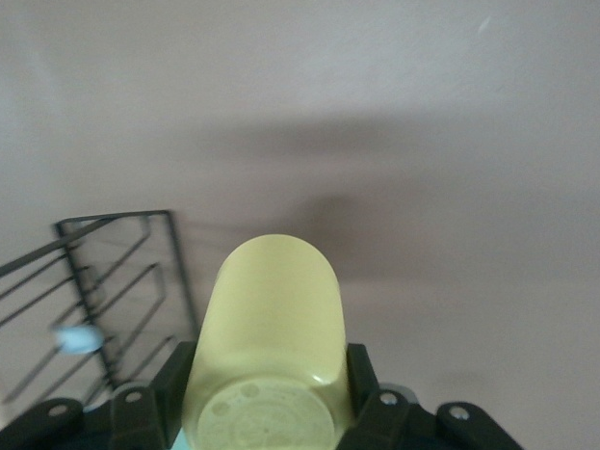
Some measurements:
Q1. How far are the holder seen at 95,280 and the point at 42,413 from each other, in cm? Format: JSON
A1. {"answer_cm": 34.2}

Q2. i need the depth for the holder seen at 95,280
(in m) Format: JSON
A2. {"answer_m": 0.407}

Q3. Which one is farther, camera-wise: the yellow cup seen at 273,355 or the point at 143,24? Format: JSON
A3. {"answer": "point at 143,24"}

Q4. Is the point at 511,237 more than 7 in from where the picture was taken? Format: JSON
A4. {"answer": true}

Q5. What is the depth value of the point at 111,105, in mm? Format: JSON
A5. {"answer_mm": 342}

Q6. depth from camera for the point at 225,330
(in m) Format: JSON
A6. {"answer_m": 0.136}

